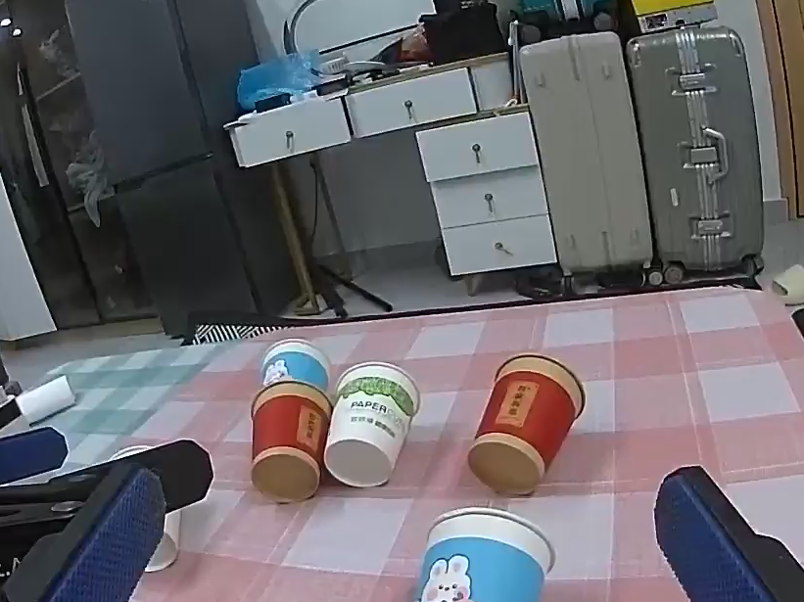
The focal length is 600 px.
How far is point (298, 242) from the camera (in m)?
2.255
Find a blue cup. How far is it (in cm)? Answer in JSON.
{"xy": [488, 564], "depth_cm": 27.2}
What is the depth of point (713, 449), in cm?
38.6
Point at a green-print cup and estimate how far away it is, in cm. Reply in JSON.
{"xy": [379, 396], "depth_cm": 46.6}
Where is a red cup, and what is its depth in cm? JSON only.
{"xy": [537, 400], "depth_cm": 40.6}
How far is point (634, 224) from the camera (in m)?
1.696
